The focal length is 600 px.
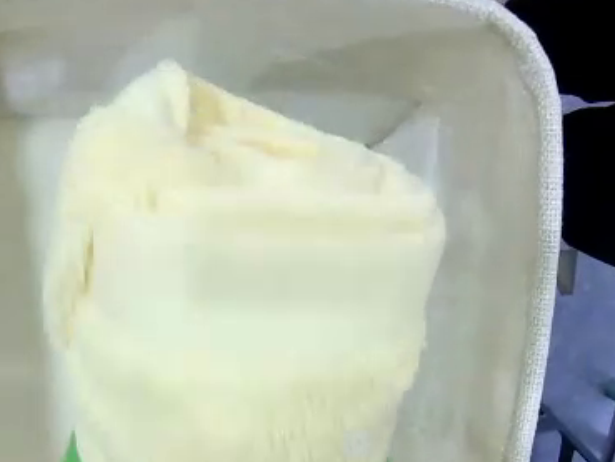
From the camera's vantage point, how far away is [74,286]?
0.092 m

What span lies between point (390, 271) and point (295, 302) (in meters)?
0.016

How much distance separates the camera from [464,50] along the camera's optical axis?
0.171m

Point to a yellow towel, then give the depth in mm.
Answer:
(237, 331), 86 mm

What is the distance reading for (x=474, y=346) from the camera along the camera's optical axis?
19.7 centimetres

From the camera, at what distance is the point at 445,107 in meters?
0.205

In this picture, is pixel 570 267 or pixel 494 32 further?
pixel 570 267

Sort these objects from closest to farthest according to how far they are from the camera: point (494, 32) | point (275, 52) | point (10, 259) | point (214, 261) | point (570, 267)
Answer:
point (214, 261) → point (494, 32) → point (275, 52) → point (10, 259) → point (570, 267)

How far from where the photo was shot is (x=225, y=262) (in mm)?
84

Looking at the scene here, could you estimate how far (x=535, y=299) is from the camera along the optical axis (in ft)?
0.563

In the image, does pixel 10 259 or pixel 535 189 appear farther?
pixel 10 259

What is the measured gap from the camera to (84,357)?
0.302ft

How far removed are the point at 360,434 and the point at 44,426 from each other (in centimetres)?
19.5

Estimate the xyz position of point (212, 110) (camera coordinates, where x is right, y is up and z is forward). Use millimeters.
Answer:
(-16, 21, 103)

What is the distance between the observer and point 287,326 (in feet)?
0.288

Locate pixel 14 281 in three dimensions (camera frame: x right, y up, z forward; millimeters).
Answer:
(-120, -18, 227)

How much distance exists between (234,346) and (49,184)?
0.172 meters

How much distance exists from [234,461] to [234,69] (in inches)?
5.58
